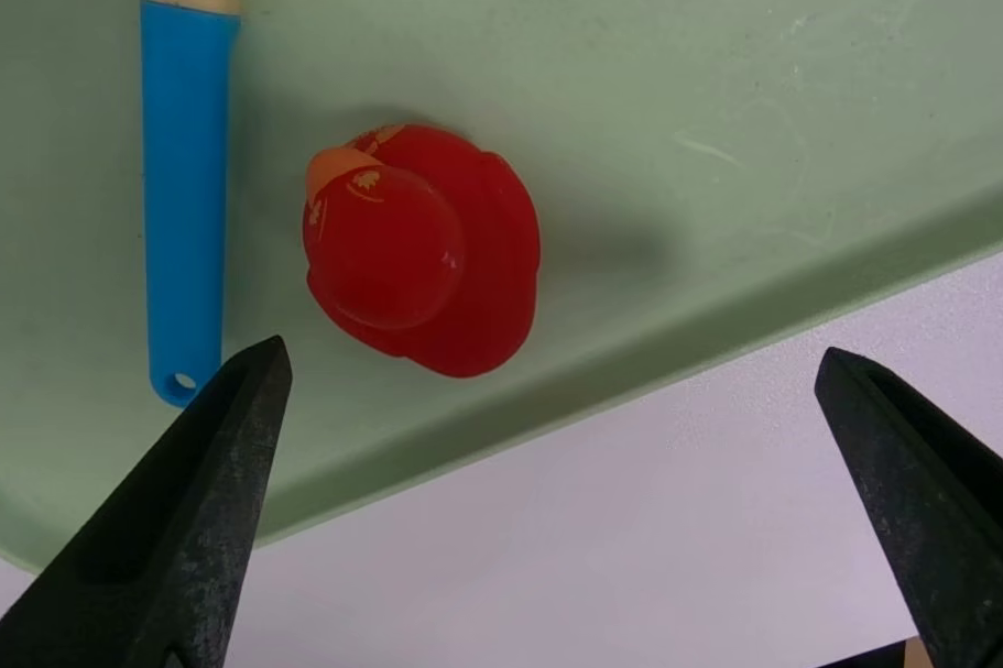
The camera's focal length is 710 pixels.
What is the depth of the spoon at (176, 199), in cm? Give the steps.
Real span ~ 1.5 cm
Endpoints: (142, 199), (226, 199)
Span in pixels = 226 - 142 = 84 px
Distance = focal length * real span / span in pixels = 710 * 1.5 / 84 = 12.7 cm
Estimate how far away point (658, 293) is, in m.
0.16
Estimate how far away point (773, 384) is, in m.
0.18
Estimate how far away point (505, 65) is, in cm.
13.7
